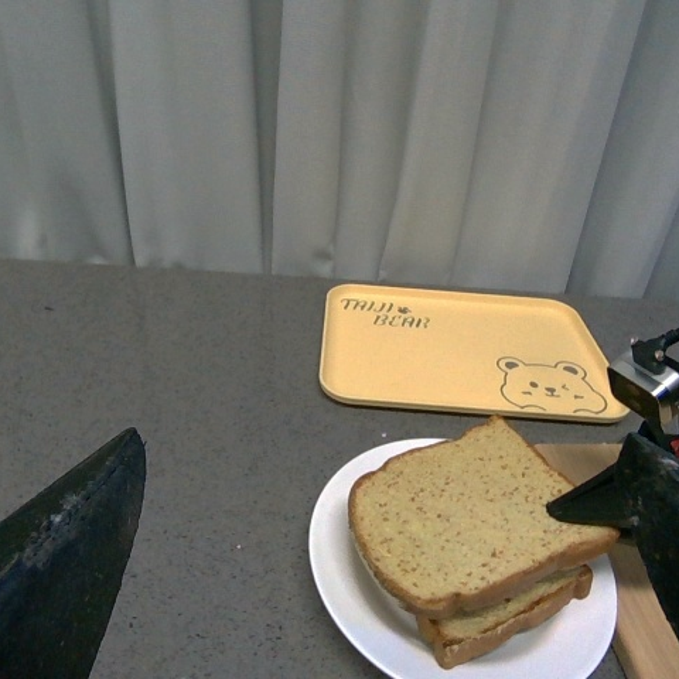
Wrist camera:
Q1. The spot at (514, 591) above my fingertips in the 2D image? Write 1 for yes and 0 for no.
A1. 0

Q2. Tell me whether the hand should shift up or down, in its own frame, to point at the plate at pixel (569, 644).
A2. down

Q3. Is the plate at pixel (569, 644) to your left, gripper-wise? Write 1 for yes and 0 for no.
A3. 0

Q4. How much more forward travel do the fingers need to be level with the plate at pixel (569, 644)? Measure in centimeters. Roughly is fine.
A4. 12 centimeters

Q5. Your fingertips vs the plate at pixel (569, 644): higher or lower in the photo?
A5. higher

